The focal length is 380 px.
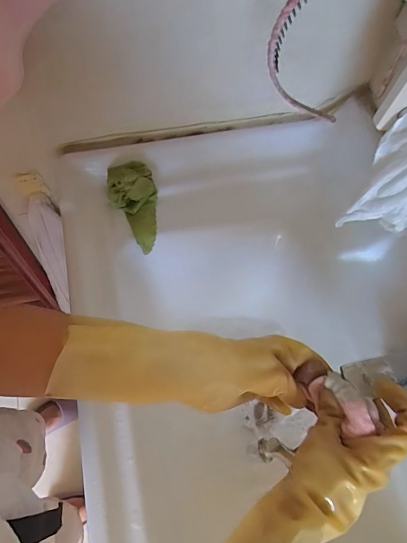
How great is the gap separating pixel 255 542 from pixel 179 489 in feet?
0.91

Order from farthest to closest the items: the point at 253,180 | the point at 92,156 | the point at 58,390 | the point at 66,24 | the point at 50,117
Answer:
the point at 253,180 > the point at 92,156 > the point at 50,117 > the point at 66,24 > the point at 58,390

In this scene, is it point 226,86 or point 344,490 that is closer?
point 344,490

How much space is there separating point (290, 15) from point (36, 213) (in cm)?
49.7

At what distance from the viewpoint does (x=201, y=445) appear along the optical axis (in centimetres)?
56.5

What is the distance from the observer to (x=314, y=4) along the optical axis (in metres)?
0.45

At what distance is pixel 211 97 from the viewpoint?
0.56 m

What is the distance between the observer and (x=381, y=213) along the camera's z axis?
43.4cm

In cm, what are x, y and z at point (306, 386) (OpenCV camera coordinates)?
(10.6, 12.1, 39.1)

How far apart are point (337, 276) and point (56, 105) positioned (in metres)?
0.45

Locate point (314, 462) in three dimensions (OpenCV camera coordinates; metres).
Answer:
(0.097, 0.168, 0.325)

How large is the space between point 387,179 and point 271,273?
8.75 inches

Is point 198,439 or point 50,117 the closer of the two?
point 50,117

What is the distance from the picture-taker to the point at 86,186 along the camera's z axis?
577 mm

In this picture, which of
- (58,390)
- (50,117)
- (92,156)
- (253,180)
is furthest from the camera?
(253,180)

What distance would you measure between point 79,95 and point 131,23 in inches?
4.54

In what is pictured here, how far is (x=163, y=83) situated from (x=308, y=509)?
511 millimetres

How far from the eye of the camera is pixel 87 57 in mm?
450

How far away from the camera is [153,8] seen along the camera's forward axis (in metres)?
0.42

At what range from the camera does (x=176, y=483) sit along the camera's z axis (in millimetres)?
548

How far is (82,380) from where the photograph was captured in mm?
294

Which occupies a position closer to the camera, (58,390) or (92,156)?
(58,390)

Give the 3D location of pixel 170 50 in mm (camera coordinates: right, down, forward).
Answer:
(-42, -262, 478)
